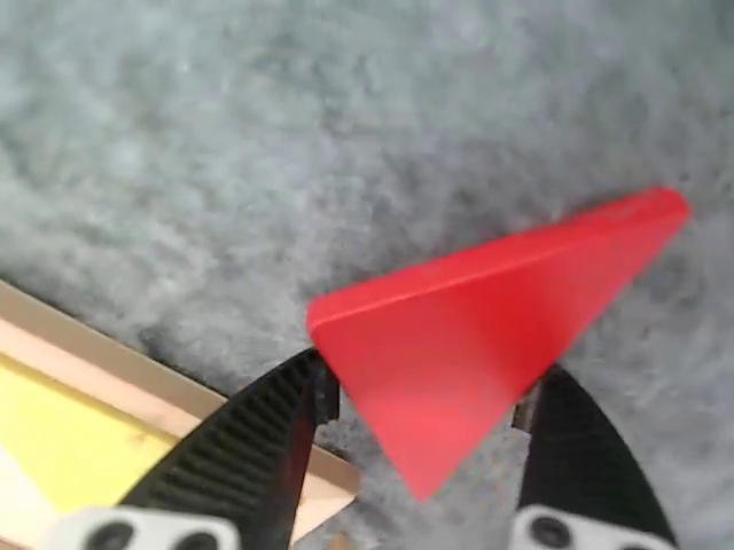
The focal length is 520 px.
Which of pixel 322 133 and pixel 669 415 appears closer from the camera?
pixel 322 133

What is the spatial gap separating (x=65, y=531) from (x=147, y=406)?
0.167 feet

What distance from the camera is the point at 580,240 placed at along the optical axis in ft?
0.308

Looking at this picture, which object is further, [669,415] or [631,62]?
[669,415]

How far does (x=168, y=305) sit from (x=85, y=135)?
38 millimetres

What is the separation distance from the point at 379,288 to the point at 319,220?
0.018 metres

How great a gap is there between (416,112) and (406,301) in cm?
3.3

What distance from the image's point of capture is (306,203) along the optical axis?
99mm

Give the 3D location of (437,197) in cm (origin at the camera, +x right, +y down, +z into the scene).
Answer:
(1.1, -1.5, 9.6)

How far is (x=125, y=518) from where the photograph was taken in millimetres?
73

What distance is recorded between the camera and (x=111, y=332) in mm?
119

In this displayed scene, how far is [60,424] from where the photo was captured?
0.123 meters

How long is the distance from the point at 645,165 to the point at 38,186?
11.2 centimetres

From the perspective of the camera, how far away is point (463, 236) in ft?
0.330

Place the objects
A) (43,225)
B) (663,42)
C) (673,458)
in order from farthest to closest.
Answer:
(673,458), (43,225), (663,42)

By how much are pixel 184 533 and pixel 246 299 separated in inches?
1.94

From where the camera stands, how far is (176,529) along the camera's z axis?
72 millimetres

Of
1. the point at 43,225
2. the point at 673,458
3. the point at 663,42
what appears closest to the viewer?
the point at 663,42

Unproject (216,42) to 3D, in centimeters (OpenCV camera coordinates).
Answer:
(-2.6, -3.7, 8.3)

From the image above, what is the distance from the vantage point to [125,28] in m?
0.081

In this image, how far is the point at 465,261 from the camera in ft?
0.315

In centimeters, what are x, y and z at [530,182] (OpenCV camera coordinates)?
(2.8, -1.7, 9.4)

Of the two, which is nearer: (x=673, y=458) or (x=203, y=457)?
(x=203, y=457)
